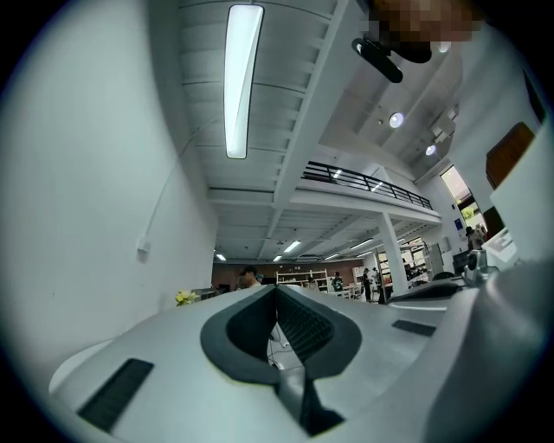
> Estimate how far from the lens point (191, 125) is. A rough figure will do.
About 3 feet.
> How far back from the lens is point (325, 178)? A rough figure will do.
About 10 feet.
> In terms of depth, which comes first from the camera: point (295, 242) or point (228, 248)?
Point (295, 242).
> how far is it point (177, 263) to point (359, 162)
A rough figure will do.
About 17 feet.
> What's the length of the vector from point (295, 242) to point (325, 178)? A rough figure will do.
About 6 feet.
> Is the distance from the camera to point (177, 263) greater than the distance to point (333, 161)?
No.
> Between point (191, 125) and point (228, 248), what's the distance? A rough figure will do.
About 14 feet.
